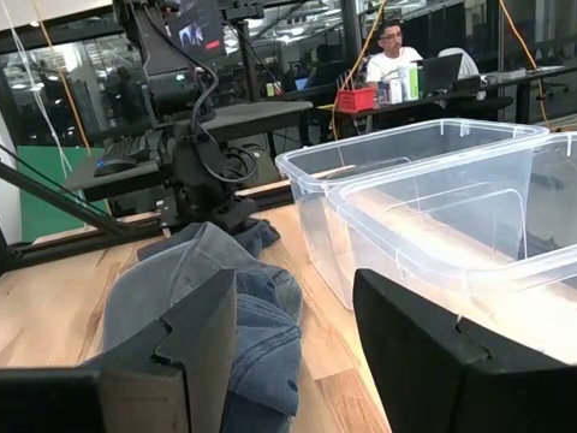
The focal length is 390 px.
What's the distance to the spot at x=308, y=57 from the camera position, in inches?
142 inches
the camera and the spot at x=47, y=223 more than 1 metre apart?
yes
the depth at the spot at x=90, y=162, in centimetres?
130 centimetres
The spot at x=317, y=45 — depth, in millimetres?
3586 millimetres
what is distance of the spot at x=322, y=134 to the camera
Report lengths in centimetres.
302 centimetres
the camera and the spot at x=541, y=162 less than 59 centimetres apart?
yes
